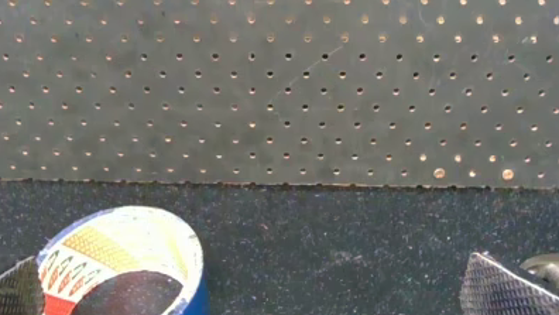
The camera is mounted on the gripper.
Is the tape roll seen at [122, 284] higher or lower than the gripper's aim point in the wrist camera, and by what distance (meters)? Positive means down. 0.150
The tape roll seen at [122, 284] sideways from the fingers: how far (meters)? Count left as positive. 0.083
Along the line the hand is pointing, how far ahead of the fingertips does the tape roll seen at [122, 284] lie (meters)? 0.127
